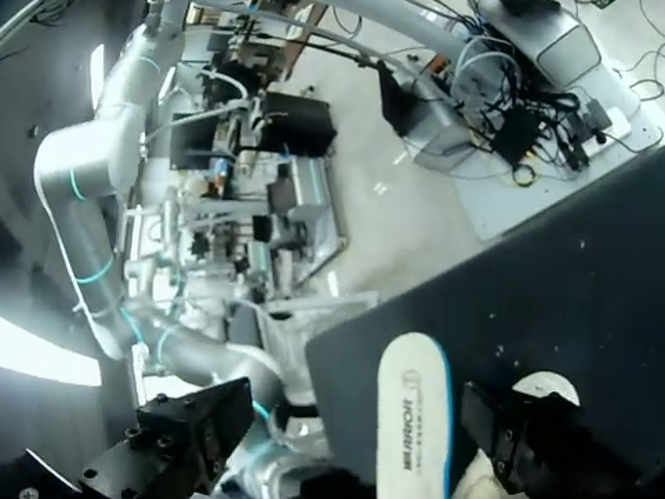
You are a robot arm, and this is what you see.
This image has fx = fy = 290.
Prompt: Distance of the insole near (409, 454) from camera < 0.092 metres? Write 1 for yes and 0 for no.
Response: 0

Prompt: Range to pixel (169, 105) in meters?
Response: approx. 4.10 metres

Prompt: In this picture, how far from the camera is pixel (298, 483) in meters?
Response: approx. 0.23 metres

